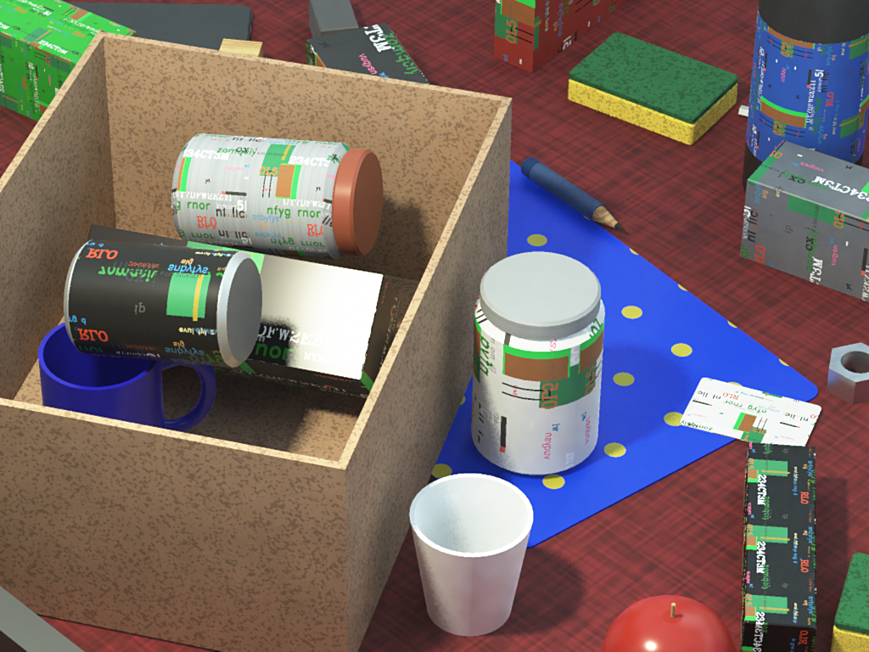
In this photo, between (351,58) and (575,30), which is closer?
(351,58)

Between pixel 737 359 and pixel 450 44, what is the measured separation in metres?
0.448

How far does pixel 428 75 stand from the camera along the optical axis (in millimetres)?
2378

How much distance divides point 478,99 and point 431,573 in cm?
36.6

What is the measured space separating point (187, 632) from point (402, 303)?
368mm

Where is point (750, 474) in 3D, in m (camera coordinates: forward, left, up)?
(1.947, -0.205, -0.097)

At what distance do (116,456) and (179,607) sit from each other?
120 mm

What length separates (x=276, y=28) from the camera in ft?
7.972

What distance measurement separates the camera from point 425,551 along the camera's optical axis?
1844mm

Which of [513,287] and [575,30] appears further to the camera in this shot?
[575,30]

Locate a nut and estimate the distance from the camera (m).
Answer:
(849,373), 2.061 m

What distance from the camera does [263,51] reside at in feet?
7.885

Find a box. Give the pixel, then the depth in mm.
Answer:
(779, 549), 1892 mm

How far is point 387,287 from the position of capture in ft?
6.610

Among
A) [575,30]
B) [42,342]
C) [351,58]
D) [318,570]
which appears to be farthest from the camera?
[575,30]

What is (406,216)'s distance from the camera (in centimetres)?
212.9

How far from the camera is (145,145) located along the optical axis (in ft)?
7.066

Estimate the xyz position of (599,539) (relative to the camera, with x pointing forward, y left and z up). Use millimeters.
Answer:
(1956, -108, -139)

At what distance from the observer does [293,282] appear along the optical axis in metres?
2.006
